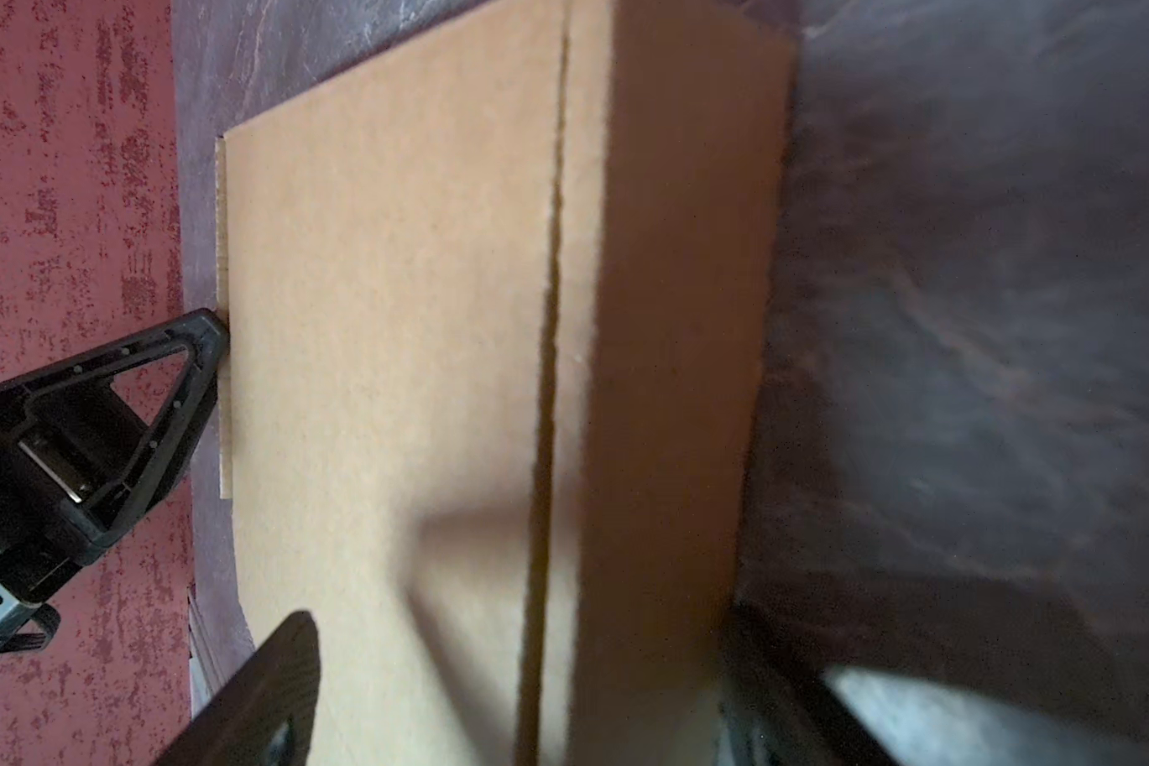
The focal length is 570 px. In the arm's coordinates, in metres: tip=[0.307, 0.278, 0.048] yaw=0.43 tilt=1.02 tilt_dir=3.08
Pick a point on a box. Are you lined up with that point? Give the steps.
Box: pixel (502, 210)
Going straight down, the gripper lands at: (505, 641)
Offset right in the image ≈ 0.011 m
Offset up in the image ≈ 0.065 m
Image right, in the arm's axes = (cos(yaw), sin(yaw)) = (cos(0.43), sin(0.43)) = (0.909, 0.417)
Image up, in the arm's axes = (-sin(yaw), cos(yaw)) = (-0.417, 0.909)
Move = offset right · image right + offset up · image up = 0.011 · (0.909, 0.417) + 0.065 · (-0.417, 0.909) = (-0.017, 0.064) m
Goal = tip + move = (0.307, 0.278) + (-0.017, 0.064) = (0.290, 0.342) m
Distance to move = √((-0.017)² + 0.064²) = 0.066 m
Lined up (within 0.02 m)? 0.066 ≥ 0.02, so no
